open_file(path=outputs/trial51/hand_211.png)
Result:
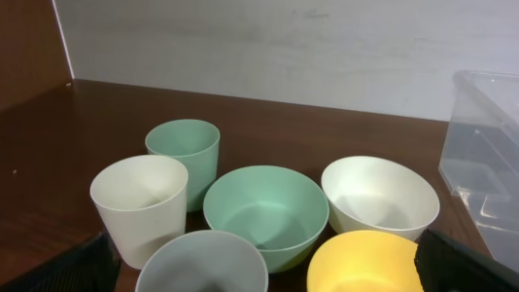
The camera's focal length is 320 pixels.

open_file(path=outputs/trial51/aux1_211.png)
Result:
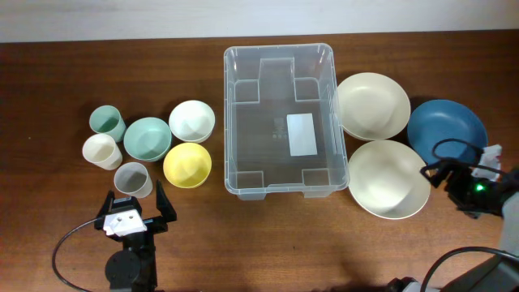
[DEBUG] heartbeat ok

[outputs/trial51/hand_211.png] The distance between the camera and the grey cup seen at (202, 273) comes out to 23.2 cm.
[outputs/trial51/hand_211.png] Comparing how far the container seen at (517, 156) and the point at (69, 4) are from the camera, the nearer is the container seen at (517, 156).
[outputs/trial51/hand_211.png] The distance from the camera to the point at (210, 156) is 33.0 cm.
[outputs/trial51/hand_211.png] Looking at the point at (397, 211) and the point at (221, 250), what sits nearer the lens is the point at (221, 250).
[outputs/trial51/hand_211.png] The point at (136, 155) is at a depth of 46.4 cm.
